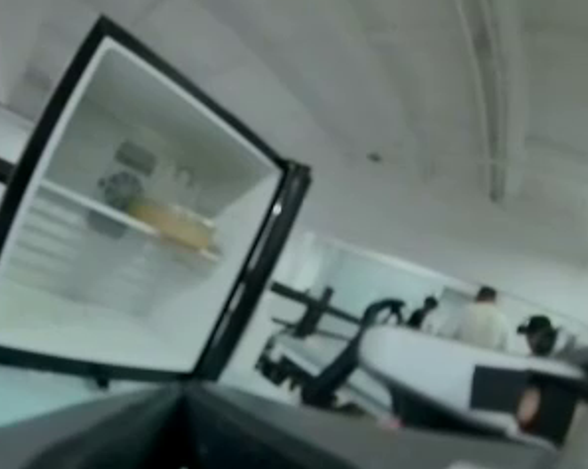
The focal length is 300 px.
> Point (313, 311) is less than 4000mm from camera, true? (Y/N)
Y.
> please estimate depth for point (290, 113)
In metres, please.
4.11m.
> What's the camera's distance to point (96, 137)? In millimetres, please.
438mm.
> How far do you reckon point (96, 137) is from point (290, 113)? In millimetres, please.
3976mm.
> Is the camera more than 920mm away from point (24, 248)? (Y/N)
N.
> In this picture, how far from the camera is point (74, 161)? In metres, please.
0.41m.
